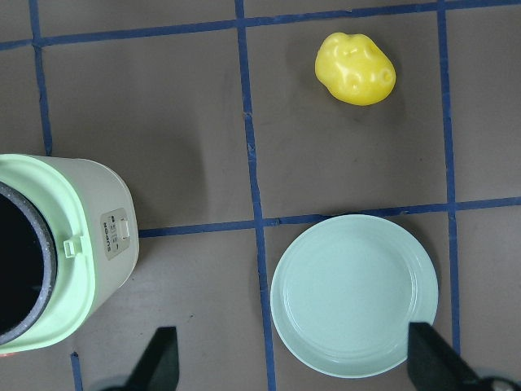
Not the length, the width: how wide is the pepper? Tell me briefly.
9.2 centimeters, roughly.
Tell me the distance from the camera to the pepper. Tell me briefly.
Roughly 40.7 centimeters.
